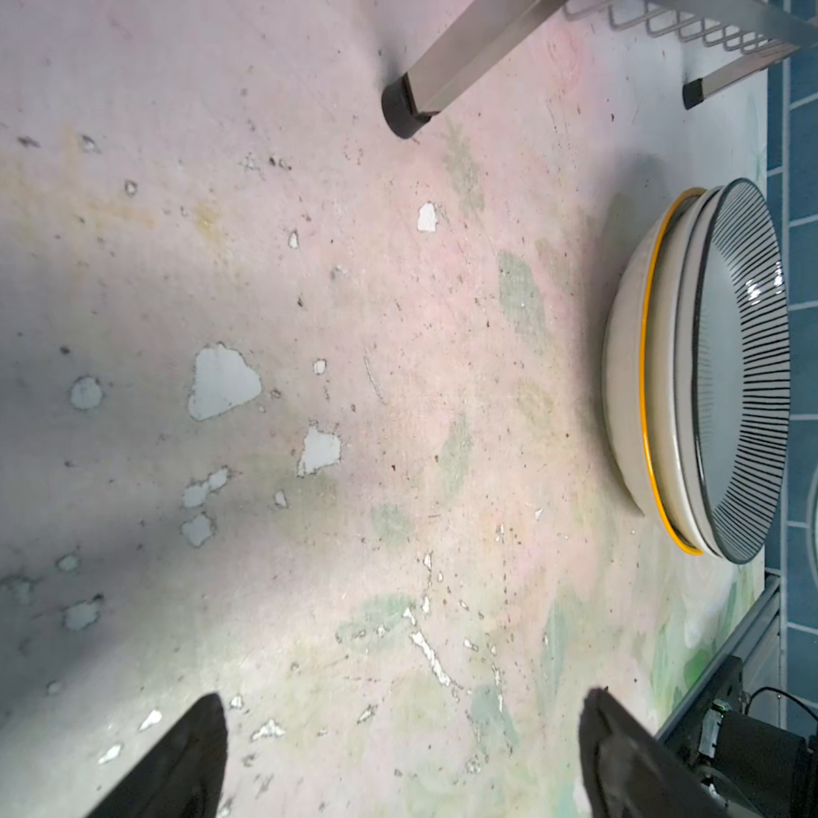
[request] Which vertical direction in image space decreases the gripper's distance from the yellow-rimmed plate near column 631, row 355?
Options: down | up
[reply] up
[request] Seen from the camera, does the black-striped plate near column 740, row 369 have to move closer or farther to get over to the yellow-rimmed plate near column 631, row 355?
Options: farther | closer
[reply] closer
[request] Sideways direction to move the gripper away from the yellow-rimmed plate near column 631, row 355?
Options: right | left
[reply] left
